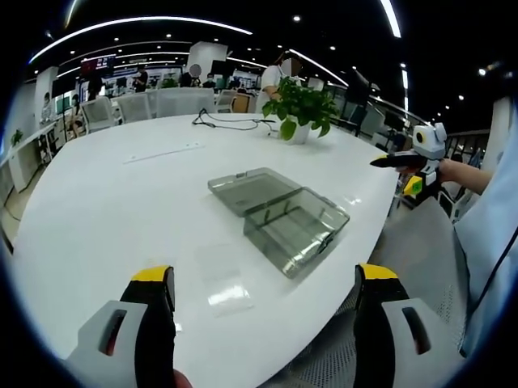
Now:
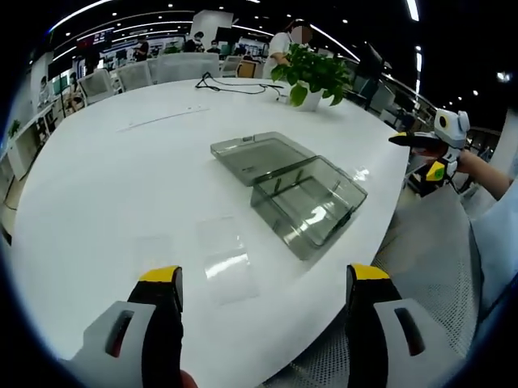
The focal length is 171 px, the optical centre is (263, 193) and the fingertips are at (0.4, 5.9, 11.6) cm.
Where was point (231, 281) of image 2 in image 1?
[226, 297]
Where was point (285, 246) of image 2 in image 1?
[274, 267]
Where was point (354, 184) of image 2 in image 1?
[338, 210]
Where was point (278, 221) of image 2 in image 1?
[267, 247]
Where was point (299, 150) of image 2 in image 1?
[286, 183]
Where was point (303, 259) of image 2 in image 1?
[291, 277]
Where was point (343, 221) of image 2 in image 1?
[325, 244]
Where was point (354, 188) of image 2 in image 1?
[338, 213]
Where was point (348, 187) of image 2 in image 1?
[332, 212]
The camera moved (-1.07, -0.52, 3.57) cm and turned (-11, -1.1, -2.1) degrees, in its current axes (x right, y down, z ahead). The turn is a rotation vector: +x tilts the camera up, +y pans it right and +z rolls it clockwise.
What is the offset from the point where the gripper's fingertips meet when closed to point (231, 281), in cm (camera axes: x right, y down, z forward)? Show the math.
Match in image 1: (226, 297)
Lens distortion: too large to triangulate
Depth ~ 16.5 cm
Right of the camera ~ -3.5 cm
Down from the camera ~ 9.6 cm
From the fingertips = (right, down, depth) - fingertips = (-3.5, 9.6, 16.5) - (0.4, 5.9, 11.6) = (-3.9, 3.7, 4.9) cm
Between the fingers? no
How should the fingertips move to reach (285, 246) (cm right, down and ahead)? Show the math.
Match in image 1: (274, 267)
Lens distortion: too large to triangulate
Depth ~ 21.0 cm
Right of the camera ~ 2.8 cm
Down from the camera ~ 6.8 cm
From the fingertips = (right, down, depth) - fingertips = (2.8, 6.8, 21.0) - (0.4, 5.9, 11.6) = (2.4, 0.9, 9.4) cm
Between the fingers? no
